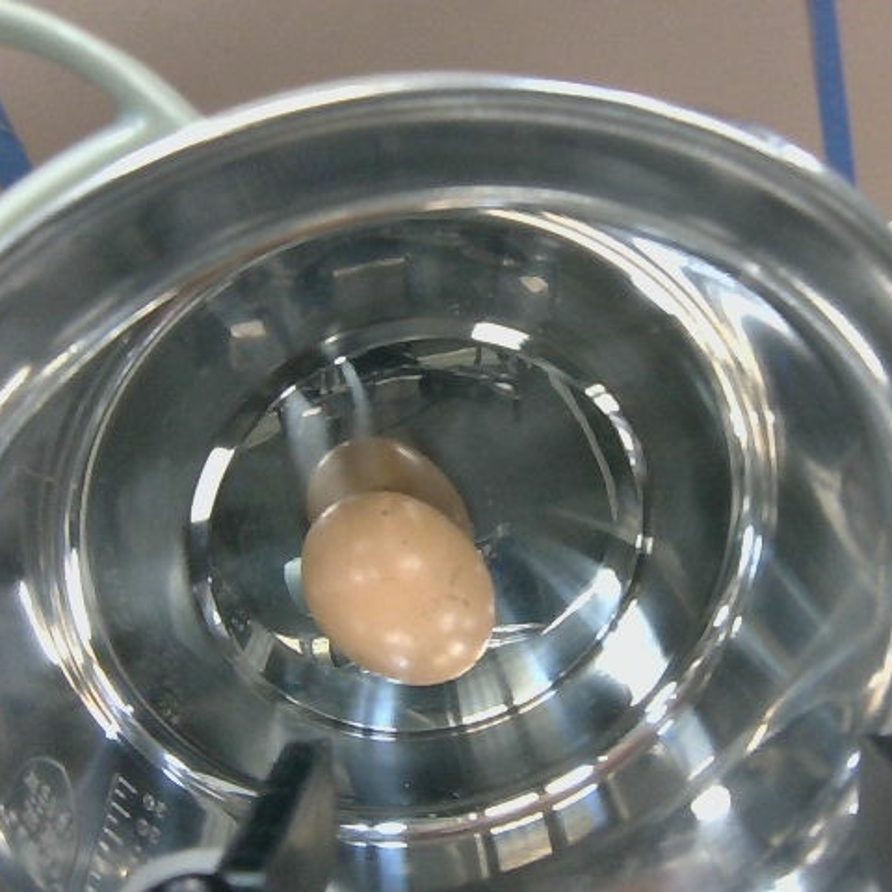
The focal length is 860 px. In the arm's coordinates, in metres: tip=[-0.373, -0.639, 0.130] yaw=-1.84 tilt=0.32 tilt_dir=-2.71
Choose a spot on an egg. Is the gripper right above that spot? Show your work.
Egg: at (396, 580)
Spot straight below the gripper: (486, 513)
Gap right in the picture ≈ -0.031 m
Gap up in the picture ≈ 0.003 m
Picture right, in the arm's axes = (cos(yaw), sin(yaw)) = (cos(-1.84), sin(-1.84)) = (-0.266, -0.964)
Picture up, in the arm's axes = (-sin(yaw), cos(yaw)) = (0.964, -0.266)
Move = gap right × picture right + gap up × picture up = -0.031 × (-0.266, -0.964) + 0.003 × (0.964, -0.266) = (0.011, 0.029) m
Target = tip + move = (-0.373, -0.639) + (0.011, 0.029) = (-0.362, -0.610) m
Distance to move = √(0.011² + 0.029²) = 0.031 m
Lined up (within 0.02 m)? 0.031 ≥ 0.02, so no
